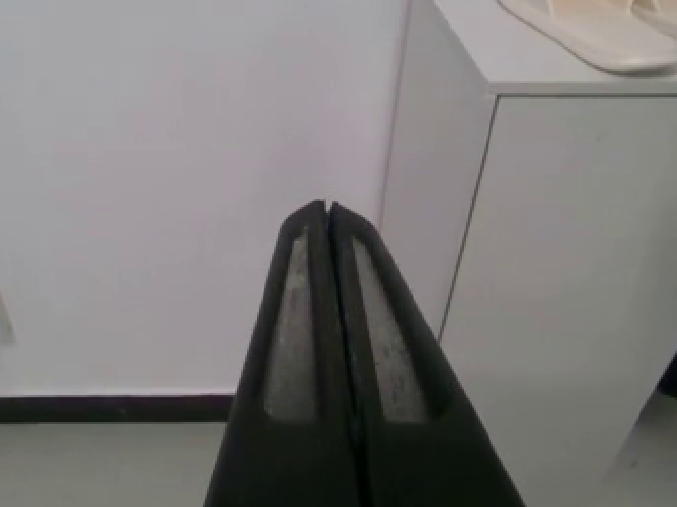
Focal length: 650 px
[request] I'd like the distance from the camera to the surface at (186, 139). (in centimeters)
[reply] Somewhere near 68.9 cm.
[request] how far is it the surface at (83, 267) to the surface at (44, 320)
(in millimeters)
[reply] ~114 mm
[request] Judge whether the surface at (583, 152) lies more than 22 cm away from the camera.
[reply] Yes.
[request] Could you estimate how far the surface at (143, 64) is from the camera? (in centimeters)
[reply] Approximately 63.4 cm.
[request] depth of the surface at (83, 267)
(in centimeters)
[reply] Its depth is about 77.7 cm.
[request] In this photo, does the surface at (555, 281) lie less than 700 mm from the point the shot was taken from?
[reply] Yes.
